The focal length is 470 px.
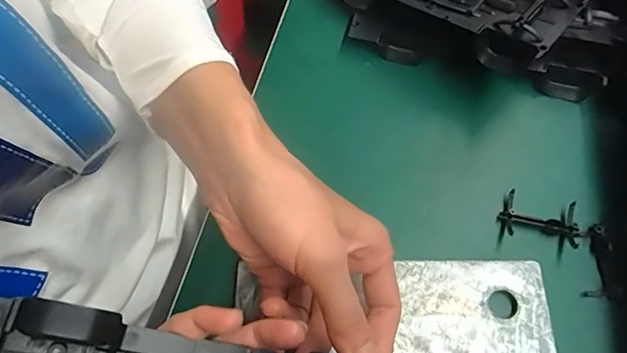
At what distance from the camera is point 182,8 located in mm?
288

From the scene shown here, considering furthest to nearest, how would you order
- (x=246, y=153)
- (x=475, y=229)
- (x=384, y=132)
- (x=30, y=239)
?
1. (x=384, y=132)
2. (x=475, y=229)
3. (x=30, y=239)
4. (x=246, y=153)

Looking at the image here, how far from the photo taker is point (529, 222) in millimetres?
318

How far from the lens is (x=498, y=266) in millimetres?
303

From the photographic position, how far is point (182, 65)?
263 millimetres

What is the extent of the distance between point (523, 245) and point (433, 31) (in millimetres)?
166

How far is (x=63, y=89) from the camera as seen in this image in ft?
0.774

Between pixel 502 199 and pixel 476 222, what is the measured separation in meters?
0.027

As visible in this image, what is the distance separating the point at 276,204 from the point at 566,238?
0.704 feet

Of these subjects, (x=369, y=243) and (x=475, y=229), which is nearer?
(x=369, y=243)

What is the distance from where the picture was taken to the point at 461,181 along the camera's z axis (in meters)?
0.337

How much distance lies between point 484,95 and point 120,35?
261 mm

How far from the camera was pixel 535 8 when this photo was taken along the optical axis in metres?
0.319

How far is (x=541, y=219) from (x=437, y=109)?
0.362 ft

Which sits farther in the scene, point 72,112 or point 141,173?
point 141,173

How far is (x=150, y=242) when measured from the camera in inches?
14.42

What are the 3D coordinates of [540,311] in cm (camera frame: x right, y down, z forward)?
(14.2, 8.5, 29.1)

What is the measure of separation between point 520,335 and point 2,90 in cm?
30.3

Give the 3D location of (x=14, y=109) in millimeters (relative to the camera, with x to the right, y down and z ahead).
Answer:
(-131, -30, 208)

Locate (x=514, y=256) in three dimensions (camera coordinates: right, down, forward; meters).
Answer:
(0.135, 0.054, 0.312)

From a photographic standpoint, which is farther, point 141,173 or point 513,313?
point 141,173

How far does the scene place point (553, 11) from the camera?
32.3 centimetres

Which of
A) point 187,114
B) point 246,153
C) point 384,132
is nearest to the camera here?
point 246,153
